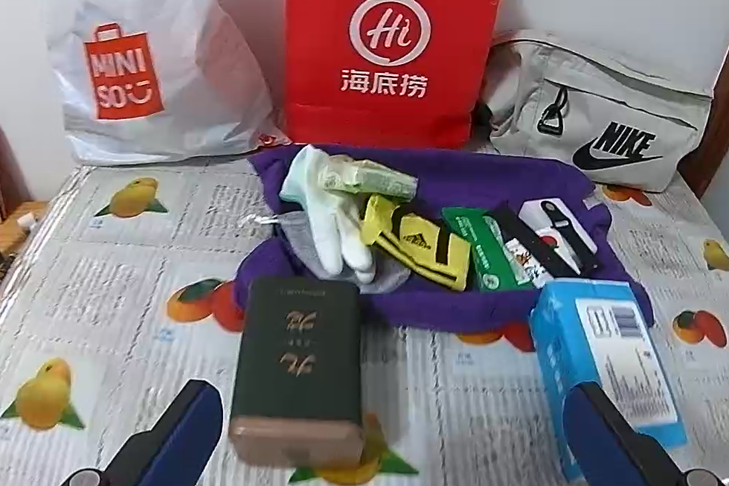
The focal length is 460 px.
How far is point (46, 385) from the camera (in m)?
0.277
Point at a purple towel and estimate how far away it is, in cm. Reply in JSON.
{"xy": [451, 178], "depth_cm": 51.1}
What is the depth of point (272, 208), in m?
0.400
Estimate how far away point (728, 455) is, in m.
0.314
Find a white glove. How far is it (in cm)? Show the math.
Pixel: (332, 212)
Endpoints: (311, 229), (355, 203)
Size in the image = √((355 − 311)² + (229 − 203)²) = 51 px
Physical size ≈ 4.6 cm
Depth = focal length × physical size / size in the image = 460 × 4.6 / 51 = 41.5 cm
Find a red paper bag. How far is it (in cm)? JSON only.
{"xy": [390, 7], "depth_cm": 42.6}
